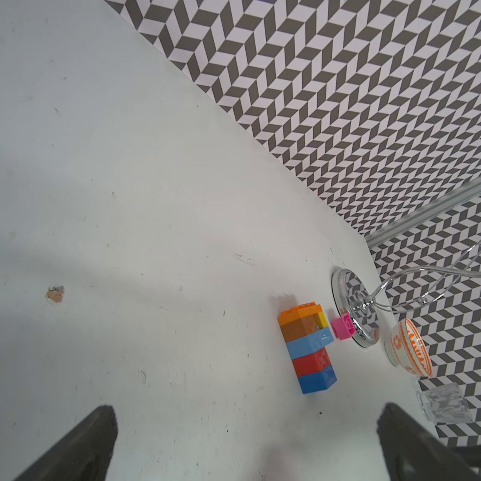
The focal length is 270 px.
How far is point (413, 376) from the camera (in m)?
0.65
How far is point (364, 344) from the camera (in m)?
0.49
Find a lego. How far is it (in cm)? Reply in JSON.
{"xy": [318, 381], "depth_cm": 30.7}
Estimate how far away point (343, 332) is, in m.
0.43
